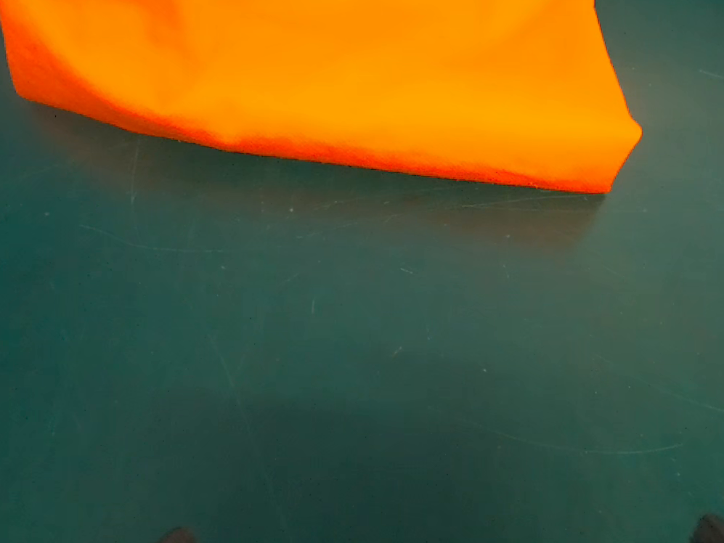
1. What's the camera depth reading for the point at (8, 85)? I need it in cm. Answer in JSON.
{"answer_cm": 24.2}
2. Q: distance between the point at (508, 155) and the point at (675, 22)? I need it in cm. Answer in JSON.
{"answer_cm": 18.2}
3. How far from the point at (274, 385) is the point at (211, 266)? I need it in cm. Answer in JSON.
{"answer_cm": 5.1}
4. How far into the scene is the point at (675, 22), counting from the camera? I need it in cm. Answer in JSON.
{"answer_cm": 26.3}
